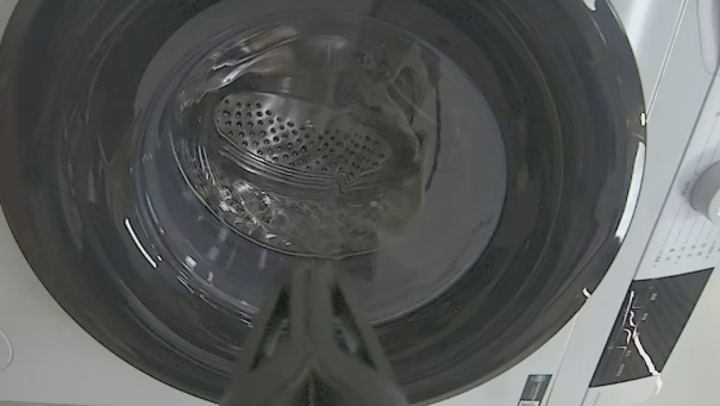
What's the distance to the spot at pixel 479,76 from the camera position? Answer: 45.7cm
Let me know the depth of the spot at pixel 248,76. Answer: 51.0cm
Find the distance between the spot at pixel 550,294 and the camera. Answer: 53.9cm
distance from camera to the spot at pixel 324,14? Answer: 46.3cm
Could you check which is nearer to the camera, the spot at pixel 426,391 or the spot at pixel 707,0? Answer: the spot at pixel 707,0
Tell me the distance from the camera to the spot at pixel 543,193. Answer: 49.6cm
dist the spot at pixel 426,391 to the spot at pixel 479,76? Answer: 31.9cm
